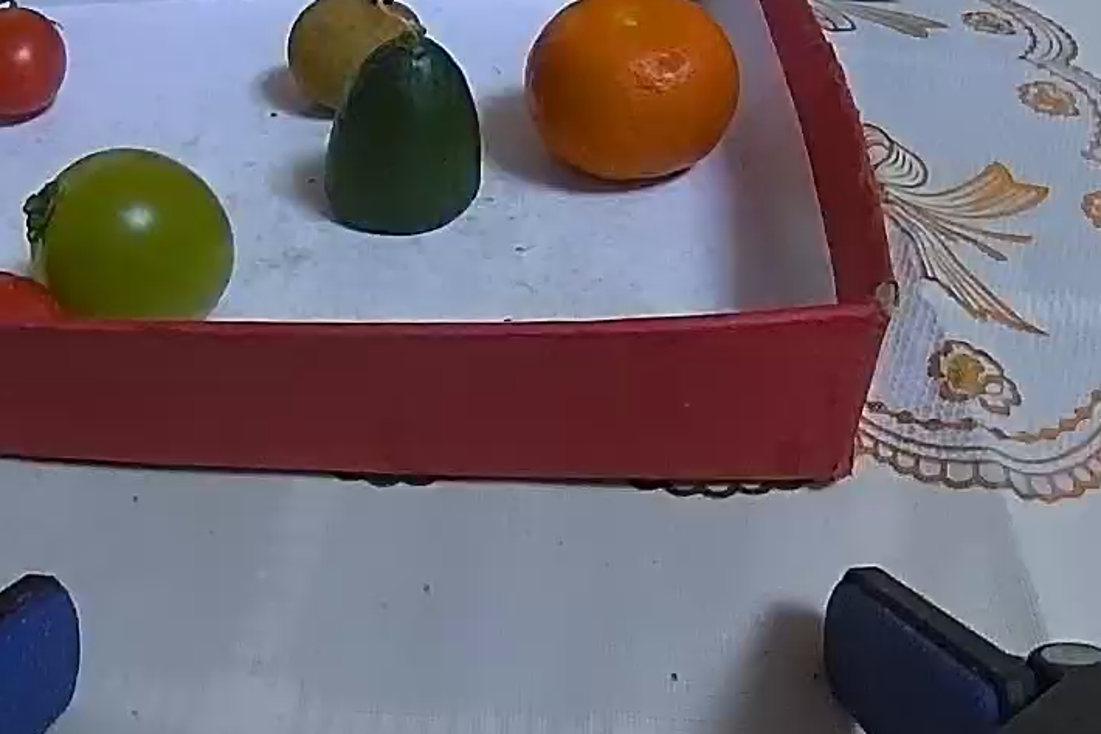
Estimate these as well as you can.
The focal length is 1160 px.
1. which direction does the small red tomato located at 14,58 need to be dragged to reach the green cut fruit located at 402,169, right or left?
Right.
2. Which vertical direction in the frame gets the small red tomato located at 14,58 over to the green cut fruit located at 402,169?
Down.
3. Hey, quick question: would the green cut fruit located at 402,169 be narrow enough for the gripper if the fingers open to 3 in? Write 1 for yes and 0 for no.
1
